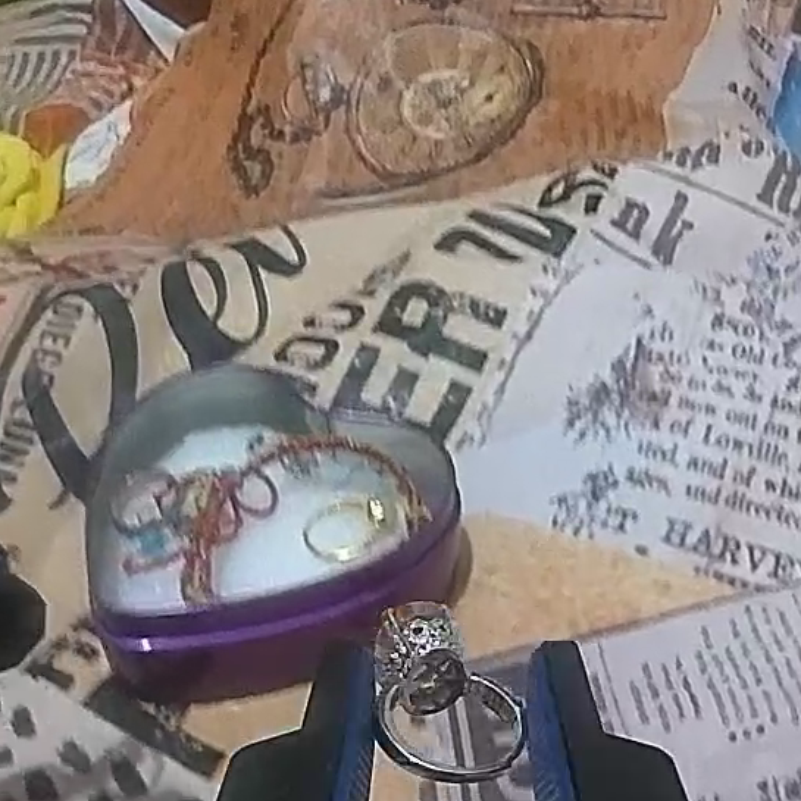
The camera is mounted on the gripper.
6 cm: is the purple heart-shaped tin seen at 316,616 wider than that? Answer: yep
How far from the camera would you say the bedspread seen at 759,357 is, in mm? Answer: 297 mm
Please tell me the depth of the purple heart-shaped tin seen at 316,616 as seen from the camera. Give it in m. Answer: 0.209 m
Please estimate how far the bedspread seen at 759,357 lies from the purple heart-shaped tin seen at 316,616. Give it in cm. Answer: 17.9 cm
